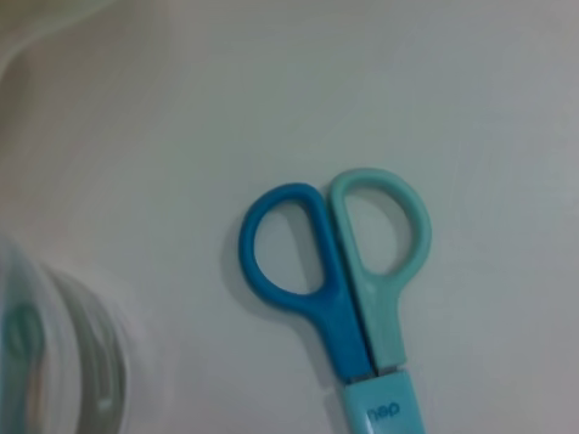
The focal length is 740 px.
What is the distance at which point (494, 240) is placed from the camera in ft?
0.693

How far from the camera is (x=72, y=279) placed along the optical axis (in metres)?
0.199

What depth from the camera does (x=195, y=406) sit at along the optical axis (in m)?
0.196

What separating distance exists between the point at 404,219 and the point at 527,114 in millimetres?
50

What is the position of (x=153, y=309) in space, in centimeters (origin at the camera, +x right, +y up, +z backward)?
(-3.7, -2.5, -20.0)

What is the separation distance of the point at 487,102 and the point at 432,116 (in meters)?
0.017

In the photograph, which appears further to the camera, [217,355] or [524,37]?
[524,37]

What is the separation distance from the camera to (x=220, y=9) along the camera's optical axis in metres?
0.220

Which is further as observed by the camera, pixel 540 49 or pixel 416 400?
pixel 540 49

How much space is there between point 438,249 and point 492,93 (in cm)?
5.1

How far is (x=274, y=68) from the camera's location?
21.7 centimetres

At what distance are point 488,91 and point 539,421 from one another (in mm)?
94

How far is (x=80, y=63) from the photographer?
0.213 m

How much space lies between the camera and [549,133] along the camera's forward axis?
21.9 centimetres

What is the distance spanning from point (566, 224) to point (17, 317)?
159mm

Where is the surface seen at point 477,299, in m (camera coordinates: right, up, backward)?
(0.052, -0.023, -0.207)

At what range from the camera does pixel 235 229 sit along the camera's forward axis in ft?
0.677

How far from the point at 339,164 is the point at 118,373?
0.087 m

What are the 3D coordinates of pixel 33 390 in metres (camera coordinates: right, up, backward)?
(-0.037, -0.025, -0.107)

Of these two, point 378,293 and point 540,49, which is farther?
point 540,49

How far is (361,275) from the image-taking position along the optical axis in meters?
0.199
